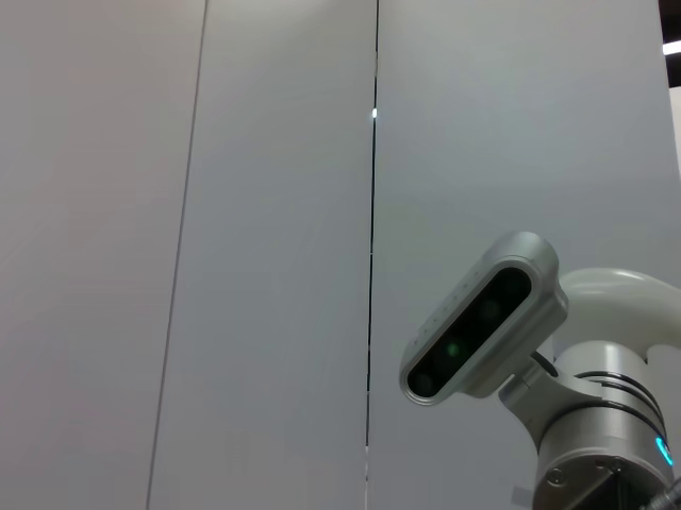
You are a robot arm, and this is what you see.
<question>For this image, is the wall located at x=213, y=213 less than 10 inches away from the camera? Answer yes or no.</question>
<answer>No.</answer>
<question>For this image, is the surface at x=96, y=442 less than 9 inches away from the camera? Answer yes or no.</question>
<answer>No.</answer>
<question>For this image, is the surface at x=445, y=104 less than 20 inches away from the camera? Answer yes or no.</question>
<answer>No.</answer>
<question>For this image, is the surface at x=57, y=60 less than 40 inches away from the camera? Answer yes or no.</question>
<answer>Yes.</answer>
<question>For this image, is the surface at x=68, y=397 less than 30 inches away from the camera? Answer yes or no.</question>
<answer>Yes.</answer>
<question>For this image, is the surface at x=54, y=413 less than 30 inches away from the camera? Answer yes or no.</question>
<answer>Yes.</answer>
